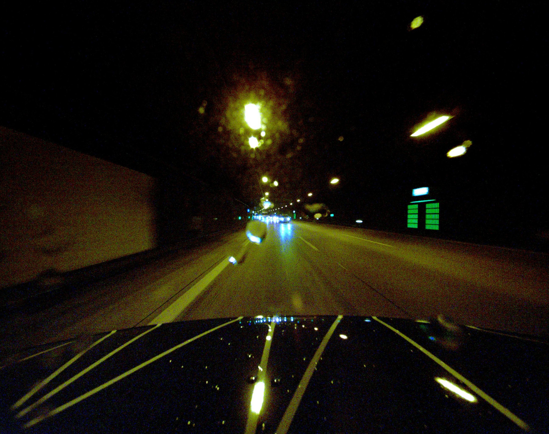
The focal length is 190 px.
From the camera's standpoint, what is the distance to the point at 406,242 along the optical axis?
402 inches

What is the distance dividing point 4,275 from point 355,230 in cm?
1953

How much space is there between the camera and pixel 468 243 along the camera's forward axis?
9313mm

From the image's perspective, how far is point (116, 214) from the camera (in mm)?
6654

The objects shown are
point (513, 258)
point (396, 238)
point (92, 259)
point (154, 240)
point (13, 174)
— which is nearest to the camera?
point (13, 174)

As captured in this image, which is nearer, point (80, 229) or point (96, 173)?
point (80, 229)

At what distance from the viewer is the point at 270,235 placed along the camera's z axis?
55.0 ft

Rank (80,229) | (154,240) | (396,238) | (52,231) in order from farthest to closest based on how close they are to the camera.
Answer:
(396,238)
(154,240)
(80,229)
(52,231)

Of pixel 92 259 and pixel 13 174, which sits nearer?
pixel 13 174

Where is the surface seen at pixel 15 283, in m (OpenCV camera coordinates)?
(-5.48, 1.35, 4.07)

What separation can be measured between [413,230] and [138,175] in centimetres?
1757

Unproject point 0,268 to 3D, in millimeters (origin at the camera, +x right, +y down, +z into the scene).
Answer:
(-5488, 977, 3848)

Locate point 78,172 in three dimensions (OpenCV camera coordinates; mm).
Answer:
(-5486, -1301, 5355)

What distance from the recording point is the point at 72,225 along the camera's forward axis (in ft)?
17.1

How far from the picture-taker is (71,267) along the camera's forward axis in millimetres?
5181

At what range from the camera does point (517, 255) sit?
6617 millimetres

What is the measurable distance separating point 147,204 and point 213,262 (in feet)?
13.0

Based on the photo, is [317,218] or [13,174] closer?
[13,174]

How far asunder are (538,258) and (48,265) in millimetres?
14002

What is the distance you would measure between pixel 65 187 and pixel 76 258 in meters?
1.94

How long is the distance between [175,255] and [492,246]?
13.8m

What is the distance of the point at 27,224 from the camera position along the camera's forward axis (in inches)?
168

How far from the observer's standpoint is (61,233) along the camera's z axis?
4.94 meters
